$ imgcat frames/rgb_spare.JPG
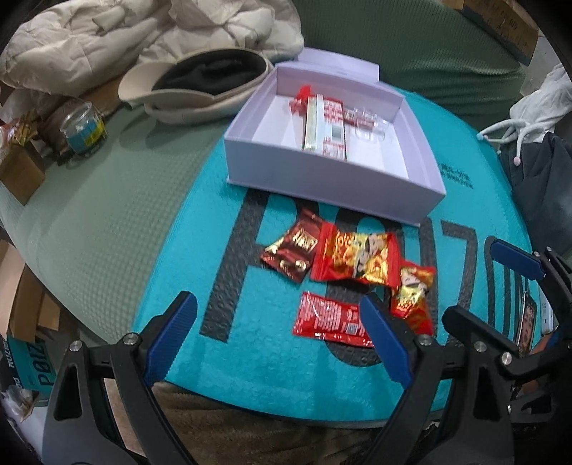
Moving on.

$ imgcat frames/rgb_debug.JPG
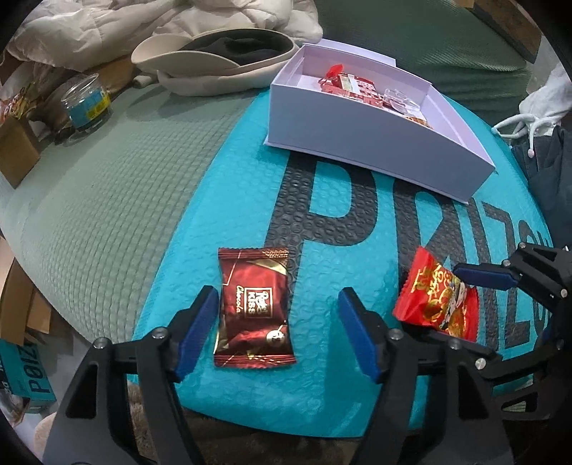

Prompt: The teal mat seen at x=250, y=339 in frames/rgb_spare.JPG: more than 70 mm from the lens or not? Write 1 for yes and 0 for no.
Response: 1

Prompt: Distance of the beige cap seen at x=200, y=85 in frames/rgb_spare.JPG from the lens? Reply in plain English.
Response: That's 252 mm.

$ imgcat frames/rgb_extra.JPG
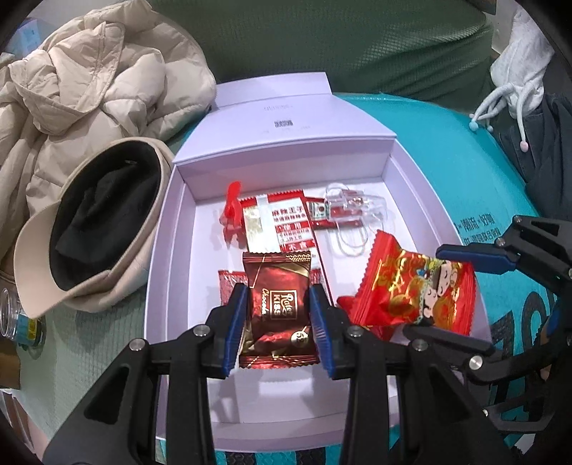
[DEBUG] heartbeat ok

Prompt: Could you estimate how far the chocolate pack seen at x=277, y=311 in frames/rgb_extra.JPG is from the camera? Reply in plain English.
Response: It's roughly 115 mm from the lens.

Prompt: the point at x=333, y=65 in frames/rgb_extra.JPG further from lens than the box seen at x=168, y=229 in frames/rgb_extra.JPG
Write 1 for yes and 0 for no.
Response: 1

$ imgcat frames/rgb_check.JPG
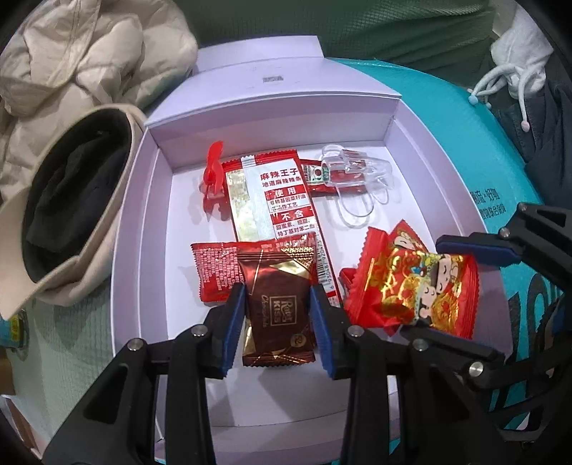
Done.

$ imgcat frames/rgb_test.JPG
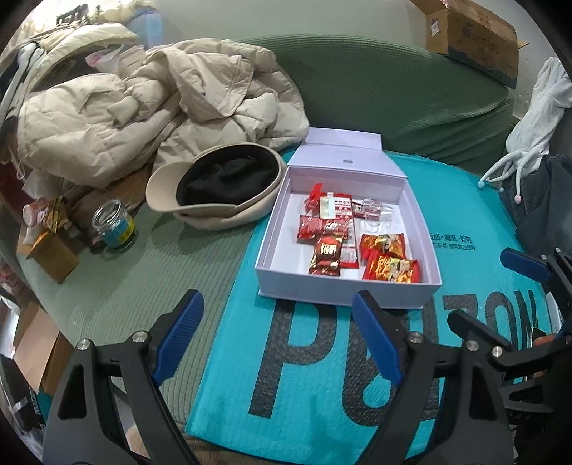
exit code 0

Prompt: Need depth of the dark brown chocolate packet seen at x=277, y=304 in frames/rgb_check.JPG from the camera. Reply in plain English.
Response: It's roughly 113 mm from the lens.

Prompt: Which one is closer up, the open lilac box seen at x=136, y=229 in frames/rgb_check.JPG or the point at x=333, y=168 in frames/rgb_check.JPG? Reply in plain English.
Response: It's the open lilac box seen at x=136, y=229 in frames/rgb_check.JPG.

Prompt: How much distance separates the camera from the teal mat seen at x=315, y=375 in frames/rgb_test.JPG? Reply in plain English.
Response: Estimated at 204 mm.

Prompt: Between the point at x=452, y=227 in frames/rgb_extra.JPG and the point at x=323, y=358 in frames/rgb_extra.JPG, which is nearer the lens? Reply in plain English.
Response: The point at x=323, y=358 in frames/rgb_extra.JPG is the nearer one.

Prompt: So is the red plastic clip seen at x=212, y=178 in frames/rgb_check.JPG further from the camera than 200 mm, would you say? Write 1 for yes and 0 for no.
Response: 0

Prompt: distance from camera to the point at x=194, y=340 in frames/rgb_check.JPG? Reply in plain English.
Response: About 66 mm.

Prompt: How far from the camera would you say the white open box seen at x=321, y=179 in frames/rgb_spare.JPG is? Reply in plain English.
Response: Depth: 200 mm.

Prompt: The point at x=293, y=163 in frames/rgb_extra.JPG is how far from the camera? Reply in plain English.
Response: Its depth is about 214 mm.

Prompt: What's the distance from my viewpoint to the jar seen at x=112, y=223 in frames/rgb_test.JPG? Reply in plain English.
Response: That's 319 mm.

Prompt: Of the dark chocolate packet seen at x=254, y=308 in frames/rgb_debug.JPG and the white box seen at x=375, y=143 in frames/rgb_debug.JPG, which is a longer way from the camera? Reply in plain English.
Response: That's the white box.

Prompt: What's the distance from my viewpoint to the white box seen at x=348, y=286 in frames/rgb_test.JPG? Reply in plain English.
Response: 229 mm, roughly.

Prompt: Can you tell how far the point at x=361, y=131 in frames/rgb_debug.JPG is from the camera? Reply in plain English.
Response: 153 mm, roughly.

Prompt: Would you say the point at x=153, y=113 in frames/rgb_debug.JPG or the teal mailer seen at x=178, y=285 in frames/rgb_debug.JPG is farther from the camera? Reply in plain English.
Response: My answer is the point at x=153, y=113 in frames/rgb_debug.JPG.

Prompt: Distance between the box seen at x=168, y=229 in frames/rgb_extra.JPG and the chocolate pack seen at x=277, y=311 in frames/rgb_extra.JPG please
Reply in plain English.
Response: Just about 110 mm.

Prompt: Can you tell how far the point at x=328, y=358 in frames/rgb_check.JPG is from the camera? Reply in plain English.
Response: It's roughly 67 mm from the lens.

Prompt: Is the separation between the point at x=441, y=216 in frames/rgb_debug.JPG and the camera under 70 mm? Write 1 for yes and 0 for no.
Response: 0

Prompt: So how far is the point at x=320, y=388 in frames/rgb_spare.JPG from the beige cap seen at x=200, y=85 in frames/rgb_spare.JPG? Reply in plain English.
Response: About 384 mm.

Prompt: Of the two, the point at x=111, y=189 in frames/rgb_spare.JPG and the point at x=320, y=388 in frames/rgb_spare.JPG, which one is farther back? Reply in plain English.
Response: I'd go with the point at x=111, y=189 in frames/rgb_spare.JPG.

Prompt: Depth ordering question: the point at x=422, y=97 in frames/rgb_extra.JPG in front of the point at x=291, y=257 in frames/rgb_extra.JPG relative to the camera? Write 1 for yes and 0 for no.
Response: 0

